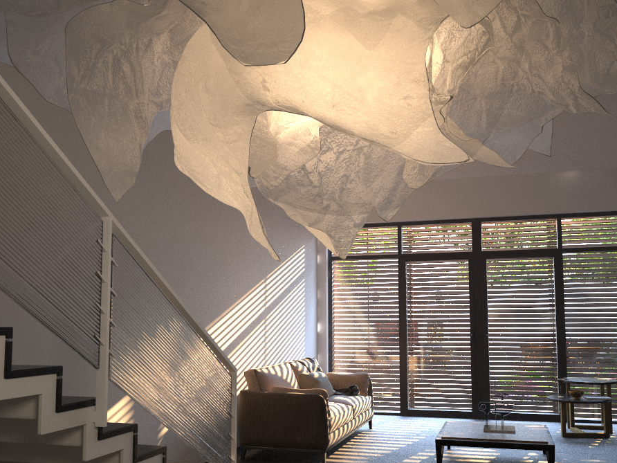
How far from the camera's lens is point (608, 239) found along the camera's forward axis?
334 inches

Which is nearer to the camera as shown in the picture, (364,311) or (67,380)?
(67,380)

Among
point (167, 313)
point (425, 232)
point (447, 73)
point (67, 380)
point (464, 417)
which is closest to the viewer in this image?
point (447, 73)

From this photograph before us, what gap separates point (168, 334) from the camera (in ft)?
11.3

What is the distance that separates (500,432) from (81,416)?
4315 mm

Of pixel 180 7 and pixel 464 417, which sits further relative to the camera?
pixel 464 417

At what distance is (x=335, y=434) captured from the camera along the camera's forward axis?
608 cm

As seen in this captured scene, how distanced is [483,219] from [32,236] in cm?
746

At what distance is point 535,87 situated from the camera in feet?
3.17

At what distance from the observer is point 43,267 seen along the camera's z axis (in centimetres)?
254

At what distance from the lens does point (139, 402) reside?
10.3 feet

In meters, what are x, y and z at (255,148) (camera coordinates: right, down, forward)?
(-0.08, -0.12, 0.90)

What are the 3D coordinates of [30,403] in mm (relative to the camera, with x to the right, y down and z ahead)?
(-1203, 742, 2633)

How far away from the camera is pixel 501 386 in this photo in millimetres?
8621

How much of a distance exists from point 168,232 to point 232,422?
1.89m

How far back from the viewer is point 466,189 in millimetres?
9013

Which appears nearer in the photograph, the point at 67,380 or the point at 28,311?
the point at 28,311

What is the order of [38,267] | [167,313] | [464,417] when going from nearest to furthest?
1. [38,267]
2. [167,313]
3. [464,417]

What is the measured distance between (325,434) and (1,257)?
414 cm

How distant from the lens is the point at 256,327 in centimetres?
710

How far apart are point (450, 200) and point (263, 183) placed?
8401 millimetres

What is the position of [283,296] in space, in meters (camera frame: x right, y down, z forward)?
(-0.33, 0.85, 8.00)

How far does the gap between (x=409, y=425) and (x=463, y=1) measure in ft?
26.1
